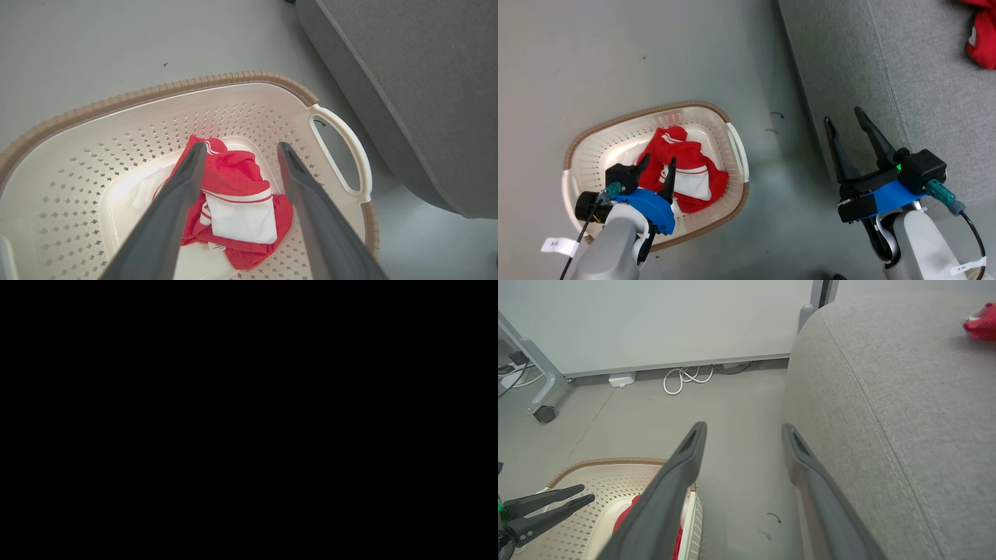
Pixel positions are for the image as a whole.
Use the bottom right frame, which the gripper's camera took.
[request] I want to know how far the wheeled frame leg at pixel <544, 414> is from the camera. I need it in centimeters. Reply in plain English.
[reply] The wheeled frame leg at pixel <544, 414> lies at roughly 64.3 centimeters from the camera.
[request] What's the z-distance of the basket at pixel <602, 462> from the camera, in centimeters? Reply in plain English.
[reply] From the viewpoint of this photo, the basket at pixel <602, 462> is 35.6 centimeters away.
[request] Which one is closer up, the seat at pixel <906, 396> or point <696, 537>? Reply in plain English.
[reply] Of the seat at pixel <906, 396> and point <696, 537>, the camera is closer to the seat at pixel <906, 396>.
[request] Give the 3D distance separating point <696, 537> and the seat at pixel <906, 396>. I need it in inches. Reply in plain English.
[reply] A straight line from point <696, 537> to the seat at pixel <906, 396> would be 14.5 inches long.
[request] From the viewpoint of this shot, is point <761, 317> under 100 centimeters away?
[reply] yes
